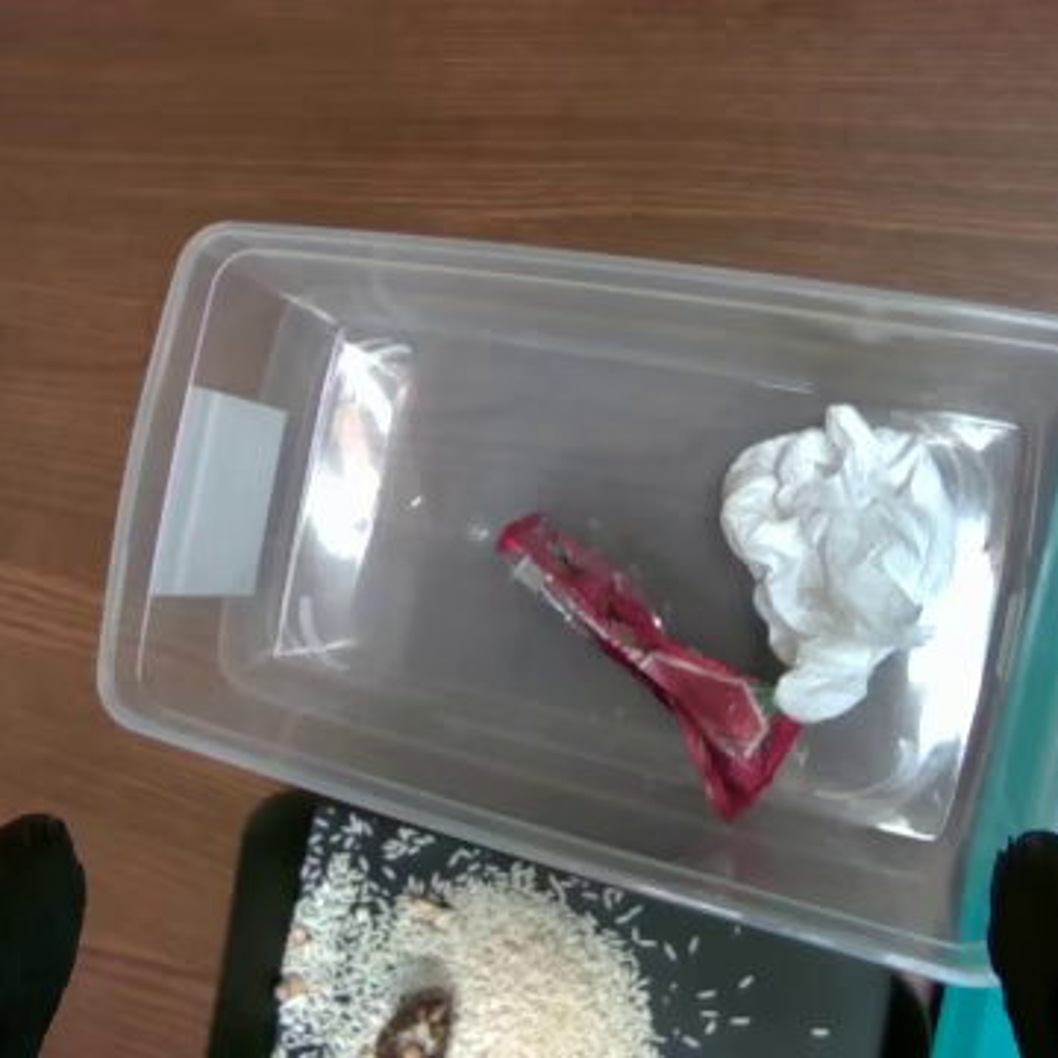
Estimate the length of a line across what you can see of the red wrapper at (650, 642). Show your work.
Real size ≈ 13.1 cm
Opposite edges: (539, 514), (768, 779)
Size in pixels = √((768 - 539)² + (779 - 514)²) = 350 px
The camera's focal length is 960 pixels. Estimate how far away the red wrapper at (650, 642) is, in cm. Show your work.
Depth = focal length × real size / size in pixels = 960 × 13.1 / 350 = 35.9 cm
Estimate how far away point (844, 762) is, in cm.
36.5
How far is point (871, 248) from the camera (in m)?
0.376
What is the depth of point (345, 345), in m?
0.427
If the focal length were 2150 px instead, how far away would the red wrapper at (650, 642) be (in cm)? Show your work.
Depth = focal length × real size / size in pixels = 2150 × 13.1 / 350 = 80.5 cm
